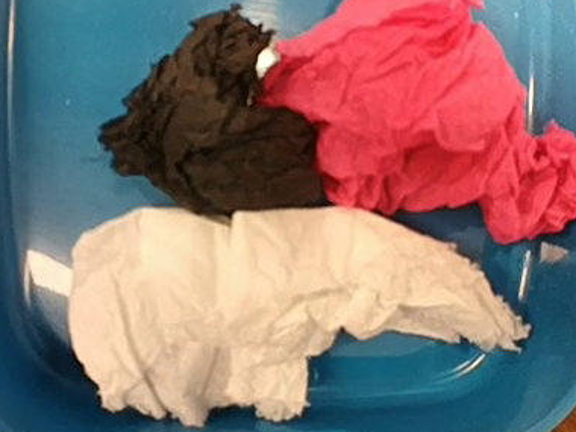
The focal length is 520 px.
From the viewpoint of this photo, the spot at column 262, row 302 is 7.5 cm away.
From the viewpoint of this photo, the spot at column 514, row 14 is 10.1 cm away.
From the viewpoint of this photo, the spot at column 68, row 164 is 8.7 cm away.
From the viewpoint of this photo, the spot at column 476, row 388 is 9.3 cm away.
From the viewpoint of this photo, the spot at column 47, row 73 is 8.7 cm away.
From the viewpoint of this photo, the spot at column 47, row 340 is 8.3 cm away.
